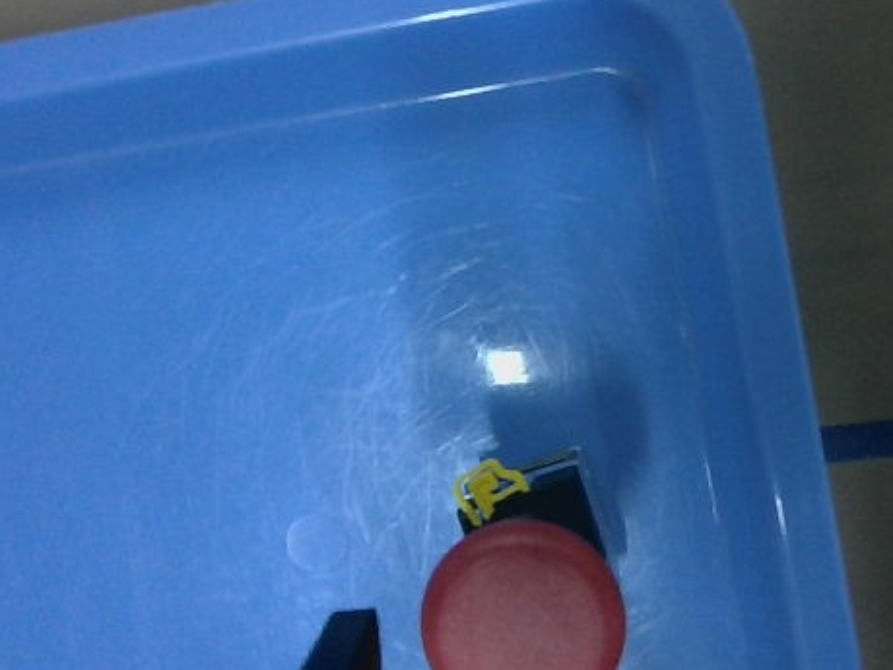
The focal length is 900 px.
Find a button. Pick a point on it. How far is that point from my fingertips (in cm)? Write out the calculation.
Where the fingertips would meet: at (647, 625), depth ≈ 16.0 cm
Button: at (523, 608), depth ≈ 16.3 cm
Ahead = object depth - fingertip depth = 16.3 - 16.0 = 0.3 cm
Right of the fingertips ≈ -2.2 cm
Down from the fingertips ≈ -0.2 cm
Total distance = √(ahead² + right² + down²) = √(0.3² + (-2.2)² + (-0.2)²) = 2.2 cm
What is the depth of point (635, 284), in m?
0.24
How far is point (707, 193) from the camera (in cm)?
21.3
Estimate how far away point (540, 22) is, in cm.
21.4
